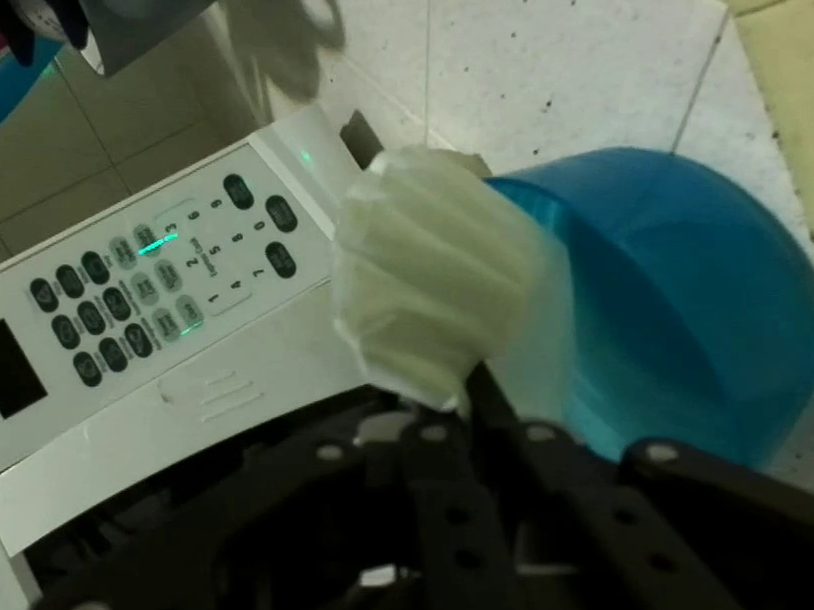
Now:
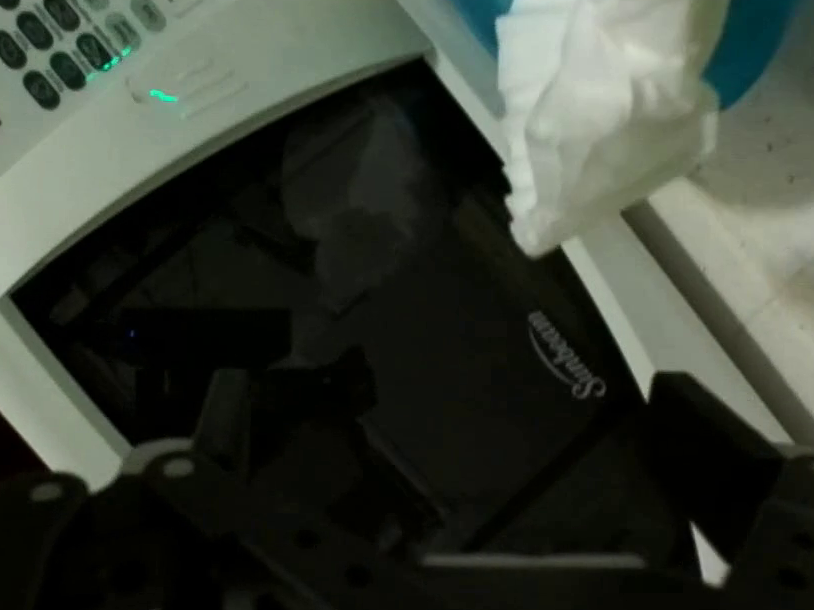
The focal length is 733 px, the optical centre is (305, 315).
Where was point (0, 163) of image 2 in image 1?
[40, 430]
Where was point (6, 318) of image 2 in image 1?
[16, 573]
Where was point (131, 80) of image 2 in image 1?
[163, 383]
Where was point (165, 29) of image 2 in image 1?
[202, 326]
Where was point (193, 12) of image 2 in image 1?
[229, 313]
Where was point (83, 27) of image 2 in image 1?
[132, 318]
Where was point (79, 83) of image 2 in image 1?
[121, 366]
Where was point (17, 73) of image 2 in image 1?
[69, 352]
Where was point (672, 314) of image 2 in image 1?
out of view
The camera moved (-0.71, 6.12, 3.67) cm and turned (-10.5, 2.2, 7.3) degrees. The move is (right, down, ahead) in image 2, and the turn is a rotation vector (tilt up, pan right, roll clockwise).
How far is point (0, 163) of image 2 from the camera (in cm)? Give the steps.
Same point in image 1: (40, 430)
Lens distortion: small
Without the rotation = (40, 430) rotated by (10.5, -2.2, -7.3) degrees = (21, 330)
Disparity in y = 330 - 163 = 167 px
Pixels from centre = 330 - 315 = 15 px
Depth = (focal length * move down - pixels from centre * move ahead) / disparity = (733 * 6.12 - 15 * 3.67) / 167 = (4485.96 - 55.05) / 167 = 4430.91 / 167 = 26.5 cm
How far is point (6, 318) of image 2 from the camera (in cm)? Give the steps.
Same point in image 1: (16, 573)
Lens distortion: small
Without the rotation = (16, 573) rotated by (10.5, -2.2, -7.3) degrees = (24, 467)
Disparity in y = 467 - 318 = 149 px
Pixels from centre = 467 - 315 = 152 px
Depth = (focal length * move down - pixels from centre * move ahead) / disparity = (733 * 6.12 - 152 * 3.67) / 149 = (4485.96 - 557.84) / 149 = 3928.12 / 149 = 26.4 cm
